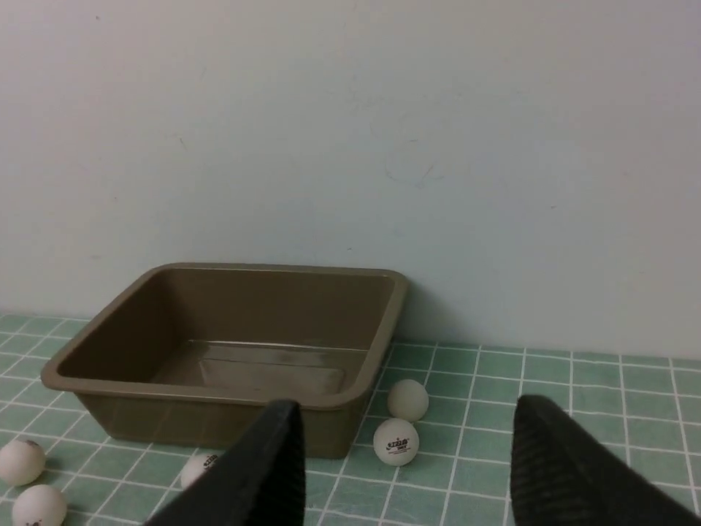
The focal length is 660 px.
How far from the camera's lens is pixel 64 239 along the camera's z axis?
828 millimetres

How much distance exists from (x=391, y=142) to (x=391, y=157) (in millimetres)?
16

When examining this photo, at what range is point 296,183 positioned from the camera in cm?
69.0

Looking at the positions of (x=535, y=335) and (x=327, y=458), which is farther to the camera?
(x=535, y=335)

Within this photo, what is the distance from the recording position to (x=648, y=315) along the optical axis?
641 mm

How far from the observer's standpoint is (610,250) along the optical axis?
2.038 ft

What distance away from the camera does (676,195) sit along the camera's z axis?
0.58m

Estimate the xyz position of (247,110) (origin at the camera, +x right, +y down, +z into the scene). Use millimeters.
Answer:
(-102, -151, 665)

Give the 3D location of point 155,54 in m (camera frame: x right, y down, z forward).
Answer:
(-0.190, -0.204, 0.665)

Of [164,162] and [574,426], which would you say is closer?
[574,426]

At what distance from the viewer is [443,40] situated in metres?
0.57

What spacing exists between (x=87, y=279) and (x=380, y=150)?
1.421 feet

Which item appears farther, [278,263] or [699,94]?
[278,263]

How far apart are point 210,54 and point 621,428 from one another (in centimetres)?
51.3

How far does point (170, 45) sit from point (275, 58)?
0.11m

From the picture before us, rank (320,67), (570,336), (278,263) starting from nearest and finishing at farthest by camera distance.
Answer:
(320,67) → (570,336) → (278,263)

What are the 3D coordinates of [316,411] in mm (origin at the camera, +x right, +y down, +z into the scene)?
(-28, 122, 542)

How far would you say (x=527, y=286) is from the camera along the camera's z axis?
667 mm

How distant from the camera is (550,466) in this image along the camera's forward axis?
3.65 inches

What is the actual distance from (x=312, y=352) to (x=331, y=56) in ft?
1.06

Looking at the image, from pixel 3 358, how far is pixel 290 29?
551mm

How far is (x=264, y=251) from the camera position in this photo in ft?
2.45

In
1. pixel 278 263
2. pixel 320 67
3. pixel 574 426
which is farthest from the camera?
pixel 278 263
